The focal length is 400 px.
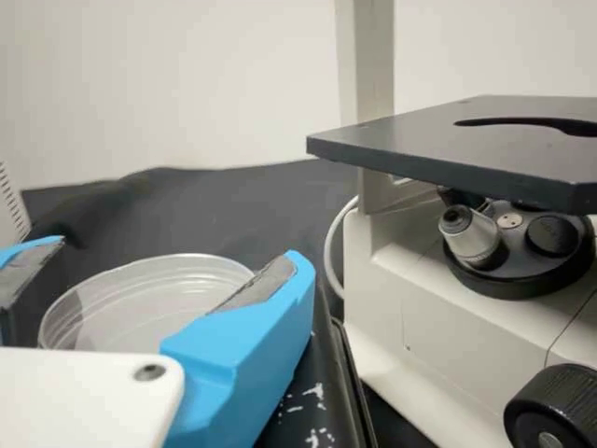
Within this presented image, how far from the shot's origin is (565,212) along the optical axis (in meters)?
0.136

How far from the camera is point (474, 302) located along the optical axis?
0.232 meters

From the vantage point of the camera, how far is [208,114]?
95.5cm

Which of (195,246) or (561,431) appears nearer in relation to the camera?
(561,431)

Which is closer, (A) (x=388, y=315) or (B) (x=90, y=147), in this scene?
(A) (x=388, y=315)

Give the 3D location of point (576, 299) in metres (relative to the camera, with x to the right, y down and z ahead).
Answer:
(0.142, 0.039, 0.210)

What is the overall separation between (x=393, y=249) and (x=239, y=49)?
2.424ft

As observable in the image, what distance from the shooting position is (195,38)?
885mm

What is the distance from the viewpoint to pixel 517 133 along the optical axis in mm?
200

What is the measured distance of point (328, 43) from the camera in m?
0.875

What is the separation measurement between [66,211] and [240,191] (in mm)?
296

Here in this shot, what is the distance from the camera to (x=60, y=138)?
39.79 inches

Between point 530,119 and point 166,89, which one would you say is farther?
point 166,89

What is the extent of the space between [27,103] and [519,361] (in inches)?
44.53

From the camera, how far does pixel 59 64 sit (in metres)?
0.929

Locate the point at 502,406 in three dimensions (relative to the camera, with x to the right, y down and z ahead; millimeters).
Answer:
(112, 101, 227)

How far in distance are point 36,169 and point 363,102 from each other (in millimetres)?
1038

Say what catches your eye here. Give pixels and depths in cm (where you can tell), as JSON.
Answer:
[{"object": "round objective turret", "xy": [504, 234], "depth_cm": 22.9}, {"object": "petri dish", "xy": [140, 298]}, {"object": "stage", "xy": [465, 140], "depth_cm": 19.9}]
